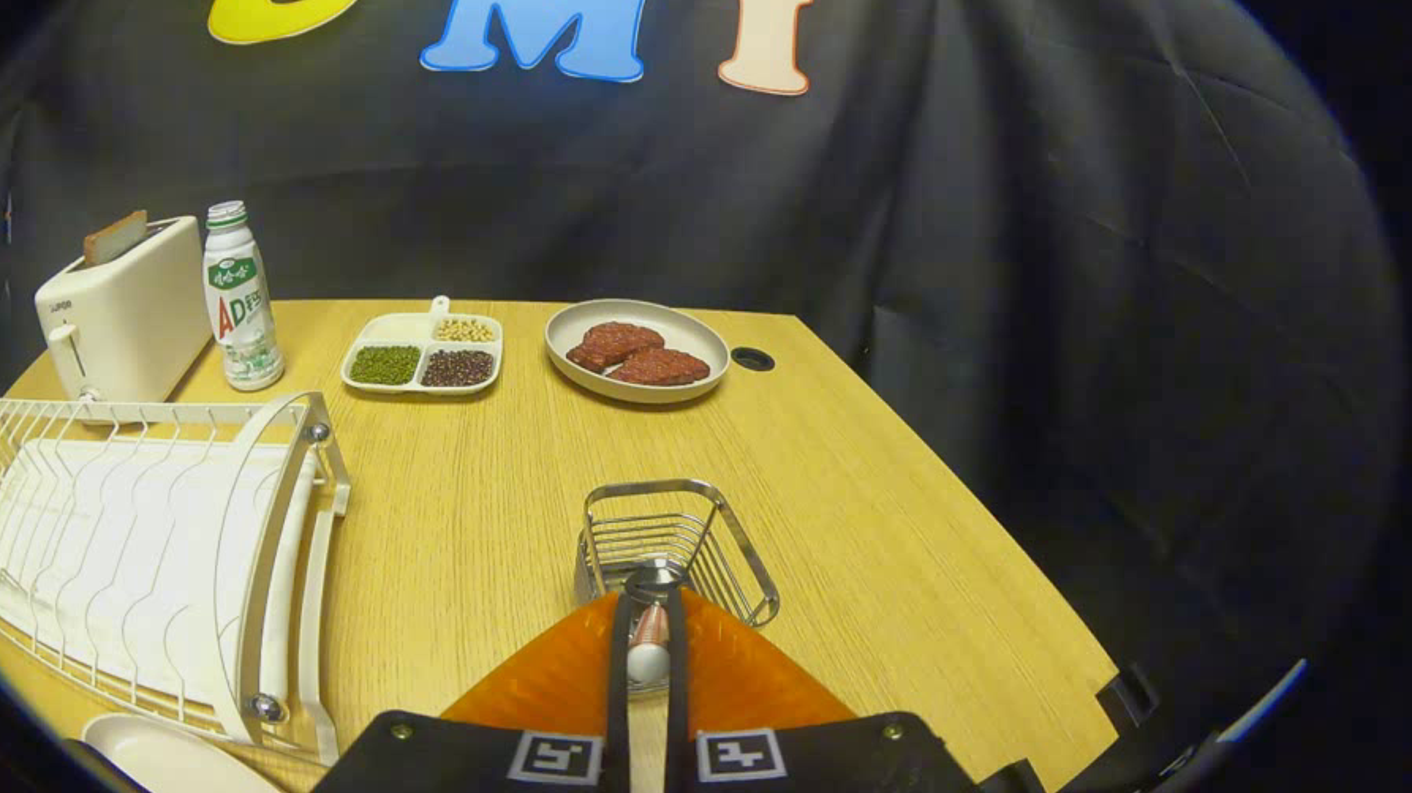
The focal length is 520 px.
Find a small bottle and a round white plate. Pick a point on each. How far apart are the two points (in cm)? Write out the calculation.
Small bottle: pixel (233, 263), depth: about 30.9 cm
Round white plate: pixel (576, 318), depth: about 60.3 cm
Difference in the image plane: about 25.7 cm
Depth difference = 60.3 - 30.9 = 29.4 cm
Distance = sqrt(difference in the image plane^2 + depth difference^2) = sqrt(25.7^2 + 29.4^2) = 39.0 cm
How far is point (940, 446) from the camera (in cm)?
88.1
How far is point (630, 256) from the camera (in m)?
0.84
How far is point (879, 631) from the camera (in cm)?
27.4
